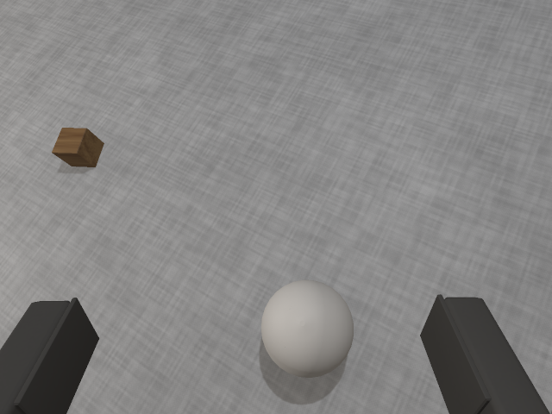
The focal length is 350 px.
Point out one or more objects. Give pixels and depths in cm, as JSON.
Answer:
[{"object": "ball", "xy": [307, 329], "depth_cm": 21.9}, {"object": "cube", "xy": [78, 147], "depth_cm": 35.7}]

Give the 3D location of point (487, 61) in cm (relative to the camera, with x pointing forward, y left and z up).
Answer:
(34.8, -21.2, 14.6)

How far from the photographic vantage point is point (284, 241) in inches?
12.31

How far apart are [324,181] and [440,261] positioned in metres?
0.120

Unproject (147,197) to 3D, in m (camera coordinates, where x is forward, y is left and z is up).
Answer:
(0.355, 0.131, 0.009)

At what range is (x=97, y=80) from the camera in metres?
0.434

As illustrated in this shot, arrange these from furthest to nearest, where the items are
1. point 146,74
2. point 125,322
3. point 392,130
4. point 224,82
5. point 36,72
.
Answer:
point 36,72
point 146,74
point 224,82
point 392,130
point 125,322

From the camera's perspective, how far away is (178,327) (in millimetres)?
300

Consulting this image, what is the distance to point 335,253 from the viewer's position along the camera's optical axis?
11.85 inches

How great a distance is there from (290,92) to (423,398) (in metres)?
0.303

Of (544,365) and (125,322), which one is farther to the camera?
(125,322)

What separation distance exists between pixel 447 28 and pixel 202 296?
37.3cm

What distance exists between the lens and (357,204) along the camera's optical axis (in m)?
0.314

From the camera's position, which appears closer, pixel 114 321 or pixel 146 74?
pixel 114 321

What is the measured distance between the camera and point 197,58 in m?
0.420

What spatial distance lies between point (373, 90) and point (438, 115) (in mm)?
69

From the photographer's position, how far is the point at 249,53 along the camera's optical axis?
408mm

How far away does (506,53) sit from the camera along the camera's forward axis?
34.8 cm
